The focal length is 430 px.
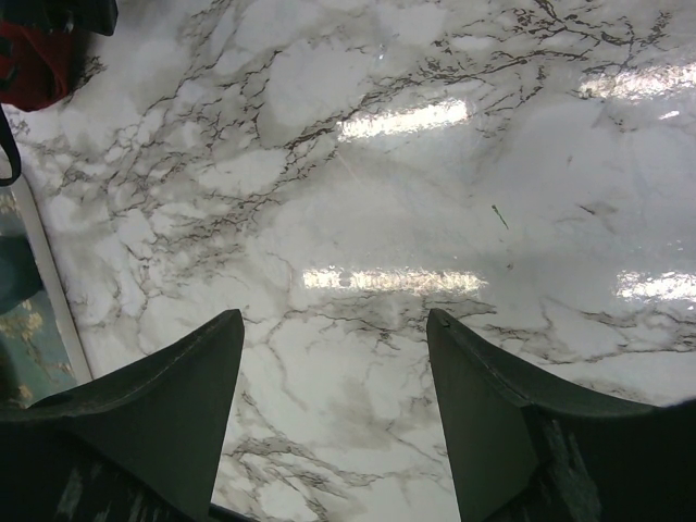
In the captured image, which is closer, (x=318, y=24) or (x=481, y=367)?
(x=481, y=367)

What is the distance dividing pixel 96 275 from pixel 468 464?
0.378 m

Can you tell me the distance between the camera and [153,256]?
33.3cm

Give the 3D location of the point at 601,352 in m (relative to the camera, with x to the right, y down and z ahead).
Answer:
(0.119, 0.043, 0.201)

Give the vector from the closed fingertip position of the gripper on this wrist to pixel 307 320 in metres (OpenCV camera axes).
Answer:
(-0.022, 0.017, 0.130)

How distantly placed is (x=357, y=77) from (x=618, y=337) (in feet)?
0.587

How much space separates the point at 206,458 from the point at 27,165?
395mm

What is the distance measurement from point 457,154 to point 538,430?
166 millimetres

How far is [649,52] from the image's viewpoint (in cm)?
16.3

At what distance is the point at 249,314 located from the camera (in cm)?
30.1

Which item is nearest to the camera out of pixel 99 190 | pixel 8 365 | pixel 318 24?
pixel 318 24

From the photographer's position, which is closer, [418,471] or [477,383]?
[477,383]

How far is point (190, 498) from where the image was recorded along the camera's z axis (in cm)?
10.0

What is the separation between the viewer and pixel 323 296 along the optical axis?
267mm

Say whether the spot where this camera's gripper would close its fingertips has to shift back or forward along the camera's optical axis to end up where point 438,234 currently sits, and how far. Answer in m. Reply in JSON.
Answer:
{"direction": "forward", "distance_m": 0.073}

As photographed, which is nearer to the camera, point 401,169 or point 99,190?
point 401,169

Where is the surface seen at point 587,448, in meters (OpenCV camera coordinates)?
(0.028, 0.022, 0.049)

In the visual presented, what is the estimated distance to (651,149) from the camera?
17.1 cm

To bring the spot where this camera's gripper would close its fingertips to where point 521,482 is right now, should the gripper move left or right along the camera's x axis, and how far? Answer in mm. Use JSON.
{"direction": "right", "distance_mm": 34}

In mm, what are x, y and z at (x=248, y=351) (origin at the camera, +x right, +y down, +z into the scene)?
(-75, 65, 312)

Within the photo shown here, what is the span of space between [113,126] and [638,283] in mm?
347

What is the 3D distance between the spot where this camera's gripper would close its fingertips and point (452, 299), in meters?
0.100

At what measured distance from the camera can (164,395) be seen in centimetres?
8.7

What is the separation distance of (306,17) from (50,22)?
0.136 meters

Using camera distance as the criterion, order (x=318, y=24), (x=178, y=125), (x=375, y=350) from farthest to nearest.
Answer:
1. (x=178, y=125)
2. (x=375, y=350)
3. (x=318, y=24)

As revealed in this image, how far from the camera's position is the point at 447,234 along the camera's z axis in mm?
220

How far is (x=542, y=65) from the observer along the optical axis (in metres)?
0.180
